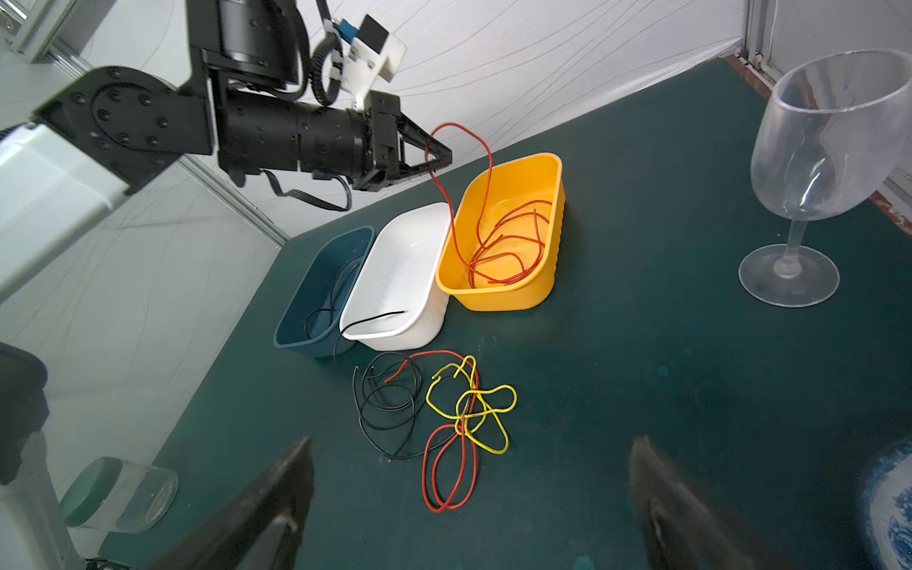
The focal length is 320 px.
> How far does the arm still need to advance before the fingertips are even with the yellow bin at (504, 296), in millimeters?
Approx. 273mm.
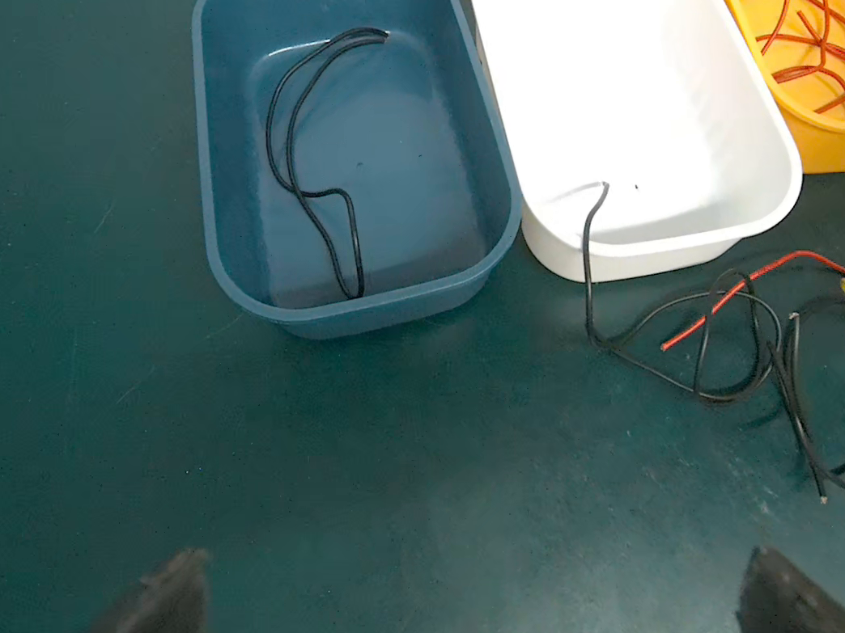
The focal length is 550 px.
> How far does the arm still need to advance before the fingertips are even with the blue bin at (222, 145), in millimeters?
Approx. 254mm.
